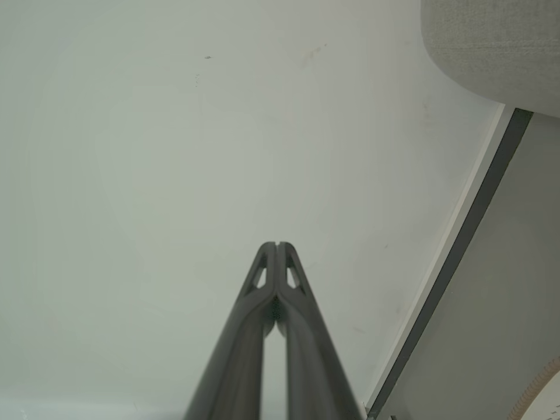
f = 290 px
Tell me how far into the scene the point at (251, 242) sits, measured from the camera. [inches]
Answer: 24.4 inches.
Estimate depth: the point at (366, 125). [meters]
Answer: 0.528 meters.
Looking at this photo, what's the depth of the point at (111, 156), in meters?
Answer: 0.526 meters.
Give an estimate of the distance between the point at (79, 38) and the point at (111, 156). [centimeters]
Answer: 18.8 centimeters.
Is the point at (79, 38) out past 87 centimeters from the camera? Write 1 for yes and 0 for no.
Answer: 0
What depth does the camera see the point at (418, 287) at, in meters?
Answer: 0.708 meters.
